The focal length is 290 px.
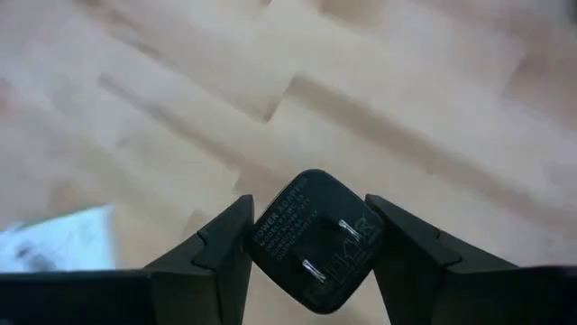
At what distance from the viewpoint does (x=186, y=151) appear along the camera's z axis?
23.8 cm

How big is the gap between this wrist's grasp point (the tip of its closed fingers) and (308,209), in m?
0.022

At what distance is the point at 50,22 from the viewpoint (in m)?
0.269

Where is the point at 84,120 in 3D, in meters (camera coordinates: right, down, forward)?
(-0.183, -0.038, 0.262)

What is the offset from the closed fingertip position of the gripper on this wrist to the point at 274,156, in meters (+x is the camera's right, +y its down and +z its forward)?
(-0.021, -0.024, 0.111)

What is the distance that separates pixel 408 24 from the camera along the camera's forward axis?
0.647ft

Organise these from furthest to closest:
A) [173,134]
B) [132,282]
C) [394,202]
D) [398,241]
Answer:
[173,134], [394,202], [398,241], [132,282]

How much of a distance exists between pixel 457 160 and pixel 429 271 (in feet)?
0.481

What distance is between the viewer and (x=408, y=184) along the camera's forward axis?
0.643 ft

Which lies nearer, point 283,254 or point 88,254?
point 283,254

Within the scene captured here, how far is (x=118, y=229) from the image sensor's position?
0.254m

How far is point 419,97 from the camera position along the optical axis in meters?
0.195

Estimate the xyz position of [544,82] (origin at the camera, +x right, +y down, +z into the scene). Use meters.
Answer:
(0.156, -0.049, 0.177)

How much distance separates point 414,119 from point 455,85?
3.3 cm

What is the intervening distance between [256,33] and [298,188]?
174mm

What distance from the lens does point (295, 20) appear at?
8.53 inches

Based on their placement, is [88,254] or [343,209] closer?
[343,209]

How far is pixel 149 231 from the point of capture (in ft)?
0.808

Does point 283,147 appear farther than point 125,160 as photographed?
No

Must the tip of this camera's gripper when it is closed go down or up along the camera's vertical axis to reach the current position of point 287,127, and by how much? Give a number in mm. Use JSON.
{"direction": "up", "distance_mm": 45}

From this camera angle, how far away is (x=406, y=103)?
7.76 inches

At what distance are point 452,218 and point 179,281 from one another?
0.629ft

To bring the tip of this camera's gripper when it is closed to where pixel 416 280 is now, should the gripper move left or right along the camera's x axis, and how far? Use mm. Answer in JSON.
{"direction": "right", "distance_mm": 21}

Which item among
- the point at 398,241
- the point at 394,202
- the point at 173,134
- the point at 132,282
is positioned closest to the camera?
the point at 132,282

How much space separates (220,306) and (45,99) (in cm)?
31.2

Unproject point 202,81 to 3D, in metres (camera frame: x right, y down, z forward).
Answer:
(-0.068, -0.065, 0.235)

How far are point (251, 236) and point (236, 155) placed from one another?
14.8cm
